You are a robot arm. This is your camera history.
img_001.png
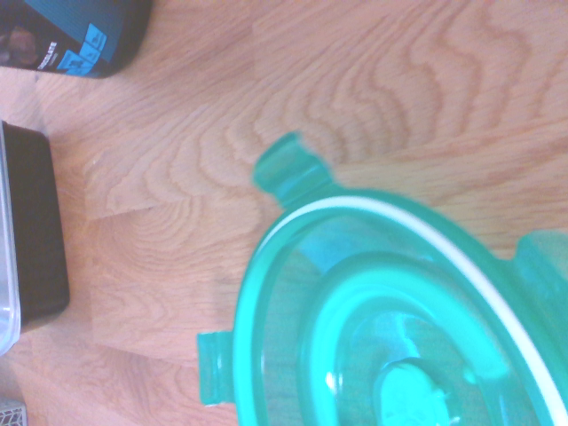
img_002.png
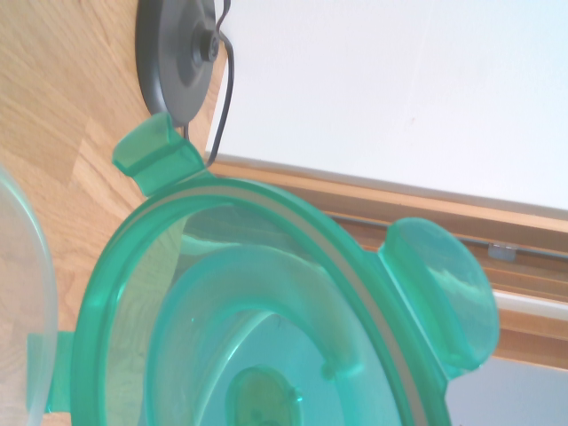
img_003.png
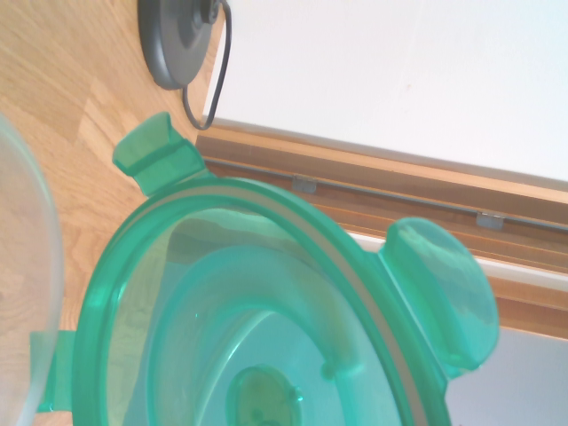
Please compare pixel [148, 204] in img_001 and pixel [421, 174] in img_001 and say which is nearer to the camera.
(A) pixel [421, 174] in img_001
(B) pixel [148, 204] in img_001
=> A
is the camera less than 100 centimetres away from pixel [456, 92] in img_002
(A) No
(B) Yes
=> B
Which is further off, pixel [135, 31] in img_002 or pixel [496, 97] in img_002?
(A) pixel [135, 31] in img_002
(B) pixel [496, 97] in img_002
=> B
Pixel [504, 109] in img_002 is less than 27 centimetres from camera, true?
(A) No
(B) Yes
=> A
